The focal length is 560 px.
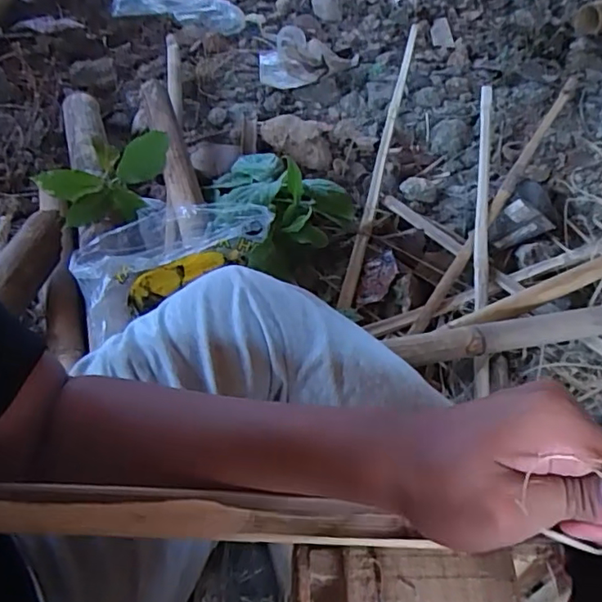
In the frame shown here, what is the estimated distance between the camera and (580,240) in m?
1.044

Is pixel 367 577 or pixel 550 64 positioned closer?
pixel 367 577

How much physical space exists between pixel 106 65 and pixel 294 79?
0.468 metres

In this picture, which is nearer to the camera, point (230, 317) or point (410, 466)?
point (410, 466)

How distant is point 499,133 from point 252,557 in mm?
1001

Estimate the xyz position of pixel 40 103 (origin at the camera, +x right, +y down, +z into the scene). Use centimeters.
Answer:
(-60.6, -46.1, 130.3)

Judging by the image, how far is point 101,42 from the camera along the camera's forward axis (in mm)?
1553

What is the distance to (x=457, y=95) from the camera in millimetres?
1322

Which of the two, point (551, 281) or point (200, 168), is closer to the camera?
point (551, 281)

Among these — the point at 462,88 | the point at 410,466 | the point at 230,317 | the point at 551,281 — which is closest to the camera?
the point at 410,466

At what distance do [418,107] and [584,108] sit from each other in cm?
38.2

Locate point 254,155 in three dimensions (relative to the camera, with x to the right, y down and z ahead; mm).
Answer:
(-87, -274, 1048)

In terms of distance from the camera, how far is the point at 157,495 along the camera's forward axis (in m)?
0.307

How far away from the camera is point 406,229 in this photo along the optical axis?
103.2cm

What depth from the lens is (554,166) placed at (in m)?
1.159

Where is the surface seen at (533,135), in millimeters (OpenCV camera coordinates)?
(509, -363, 1200)

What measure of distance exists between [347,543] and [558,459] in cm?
12.2

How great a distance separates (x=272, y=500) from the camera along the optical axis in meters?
0.306

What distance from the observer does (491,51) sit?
149.0 centimetres

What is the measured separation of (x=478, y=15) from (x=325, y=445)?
1.739m

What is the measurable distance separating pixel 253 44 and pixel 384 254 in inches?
37.62

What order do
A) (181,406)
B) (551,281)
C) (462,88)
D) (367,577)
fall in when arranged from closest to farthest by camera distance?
1. (367,577)
2. (181,406)
3. (551,281)
4. (462,88)

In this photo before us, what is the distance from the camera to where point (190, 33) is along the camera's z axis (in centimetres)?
158.1
